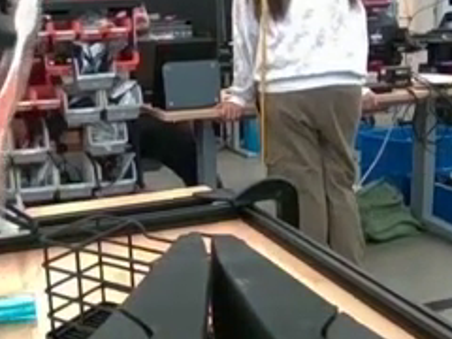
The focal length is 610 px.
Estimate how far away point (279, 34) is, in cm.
231.9
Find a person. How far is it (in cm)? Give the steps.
Pixel: (306, 36)
Opposite edges: (233, 75), (366, 78)
Apparent size = √((366 - 233)² + (78 - 75)²) = 133 px
Physical size ≈ 51.2 cm
Depth = focal length · physical size / apparent size = 610 · 51.2 / 133 = 234.8 cm
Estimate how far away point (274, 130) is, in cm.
243.1
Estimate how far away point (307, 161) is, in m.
2.41
